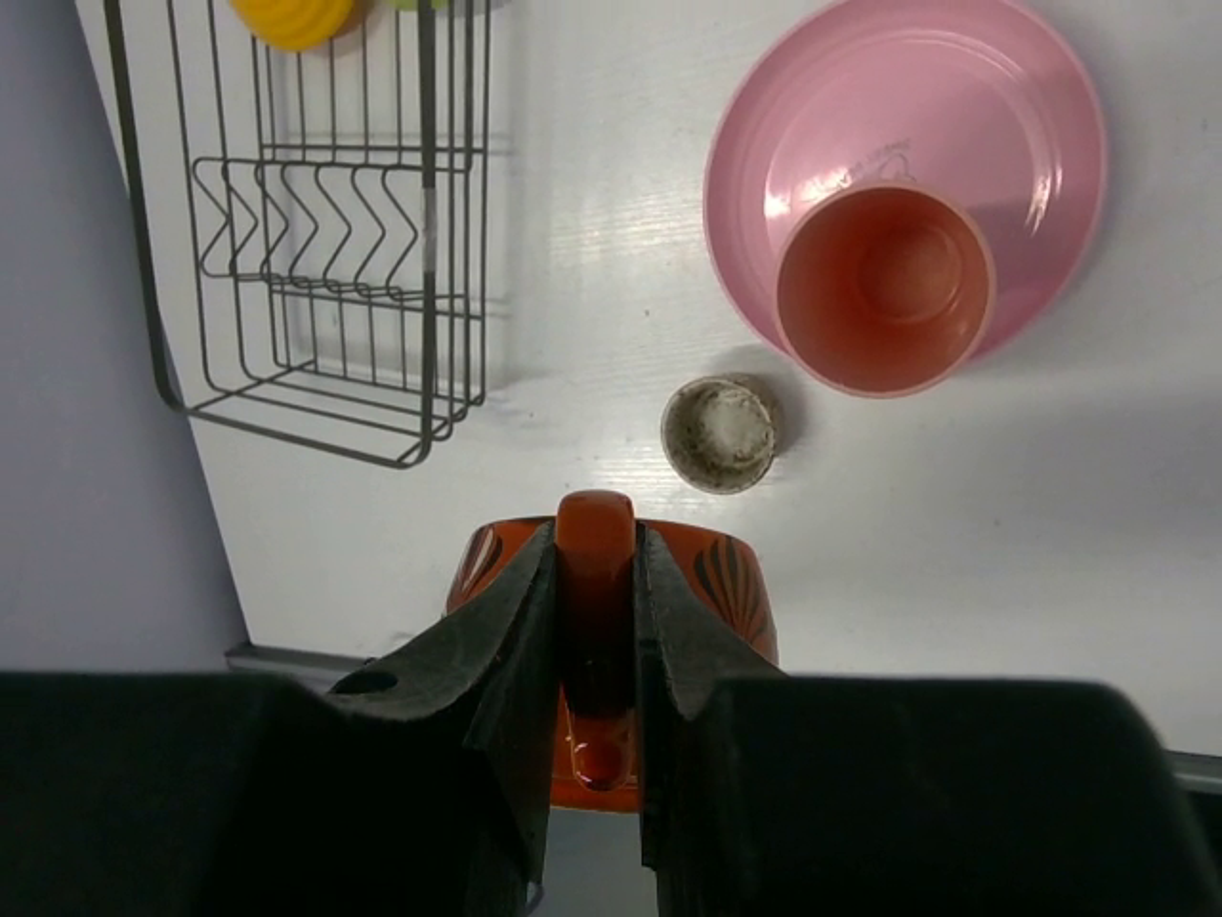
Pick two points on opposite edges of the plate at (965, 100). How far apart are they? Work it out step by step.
Physical size ~ 19.9 cm
Edges: (705, 178), (1106, 178)
Size in pixels = 1106 - 705 = 401 px
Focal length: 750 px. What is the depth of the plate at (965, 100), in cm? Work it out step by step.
Distance from the camera = focal length * physical size / size in pixels = 750 * 19.9 / 401 = 37.2 cm
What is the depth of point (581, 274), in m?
0.504
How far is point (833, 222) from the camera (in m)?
0.329
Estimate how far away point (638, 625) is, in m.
0.096
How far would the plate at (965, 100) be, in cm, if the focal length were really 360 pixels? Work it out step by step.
Distance from the camera = focal length * physical size / size in pixels = 360 * 19.9 / 401 = 17.9 cm
